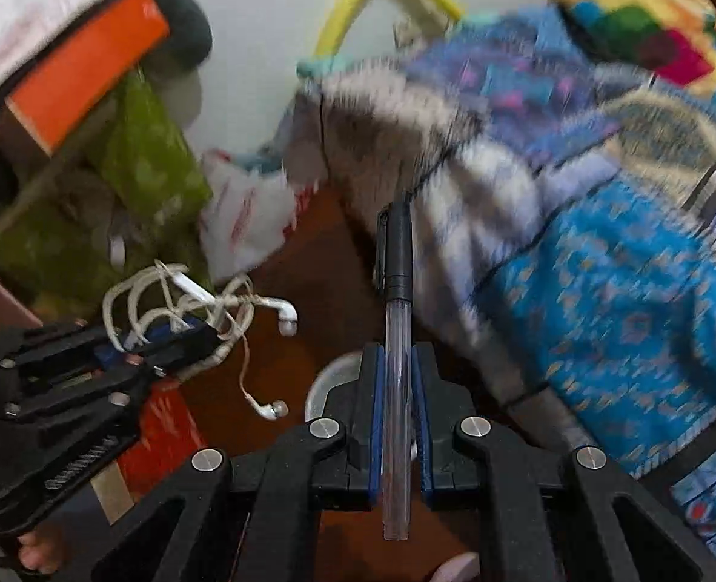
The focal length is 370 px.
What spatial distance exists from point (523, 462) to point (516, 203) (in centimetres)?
28.3

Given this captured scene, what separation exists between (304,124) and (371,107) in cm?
16.8

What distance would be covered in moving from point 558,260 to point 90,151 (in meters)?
0.609

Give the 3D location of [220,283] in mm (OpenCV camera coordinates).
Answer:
(-352, -15, 912)

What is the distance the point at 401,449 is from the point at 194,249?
2.772ft

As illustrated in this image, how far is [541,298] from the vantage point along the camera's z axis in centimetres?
28.8

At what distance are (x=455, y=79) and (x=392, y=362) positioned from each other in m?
0.374

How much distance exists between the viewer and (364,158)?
41.7 cm

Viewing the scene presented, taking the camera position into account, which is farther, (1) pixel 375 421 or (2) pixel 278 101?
(2) pixel 278 101

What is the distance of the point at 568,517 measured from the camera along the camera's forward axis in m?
0.056

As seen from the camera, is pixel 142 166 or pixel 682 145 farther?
pixel 142 166

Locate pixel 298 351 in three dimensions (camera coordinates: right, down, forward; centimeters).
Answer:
(-12.7, 13.0, 79.0)

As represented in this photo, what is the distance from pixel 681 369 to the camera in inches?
8.78

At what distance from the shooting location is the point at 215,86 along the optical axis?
849 millimetres

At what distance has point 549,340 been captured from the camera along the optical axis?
0.932ft

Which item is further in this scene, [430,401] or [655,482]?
[655,482]

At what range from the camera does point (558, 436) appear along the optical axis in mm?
297

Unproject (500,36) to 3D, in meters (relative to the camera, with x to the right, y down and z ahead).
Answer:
(0.222, -0.406, 0.465)

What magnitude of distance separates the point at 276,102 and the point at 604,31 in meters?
0.886

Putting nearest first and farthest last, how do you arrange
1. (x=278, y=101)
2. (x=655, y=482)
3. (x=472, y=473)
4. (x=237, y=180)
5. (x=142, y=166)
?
(x=472, y=473), (x=655, y=482), (x=142, y=166), (x=237, y=180), (x=278, y=101)

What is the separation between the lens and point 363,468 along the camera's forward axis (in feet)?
0.233

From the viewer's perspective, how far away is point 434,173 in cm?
32.6

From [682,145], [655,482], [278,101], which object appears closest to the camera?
[655,482]
